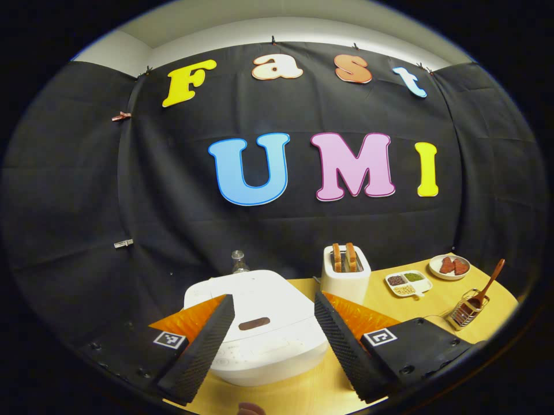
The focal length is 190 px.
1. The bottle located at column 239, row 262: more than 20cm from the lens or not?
yep
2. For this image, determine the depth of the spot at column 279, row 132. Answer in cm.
approx. 68.7cm
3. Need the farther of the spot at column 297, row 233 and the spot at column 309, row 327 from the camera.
the spot at column 297, row 233
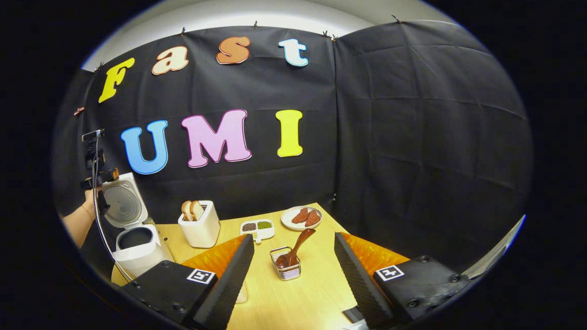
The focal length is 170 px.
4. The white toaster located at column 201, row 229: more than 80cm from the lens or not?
nope
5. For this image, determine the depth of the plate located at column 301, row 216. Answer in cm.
approx. 74.9cm
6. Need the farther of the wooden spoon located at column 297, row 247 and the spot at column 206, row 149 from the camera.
the spot at column 206, row 149
